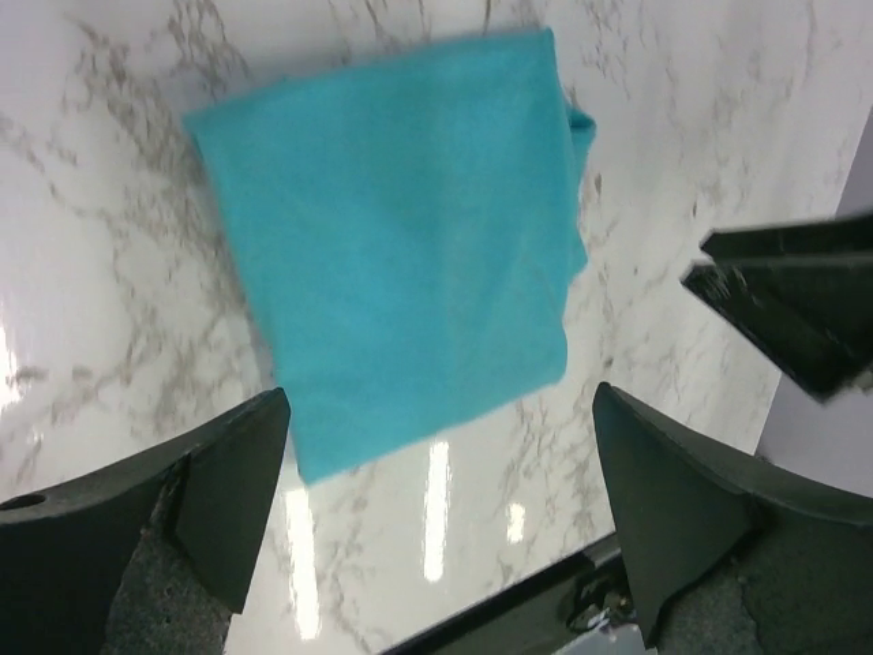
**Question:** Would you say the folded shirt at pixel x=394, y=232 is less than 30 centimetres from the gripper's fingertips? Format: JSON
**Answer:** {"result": true}

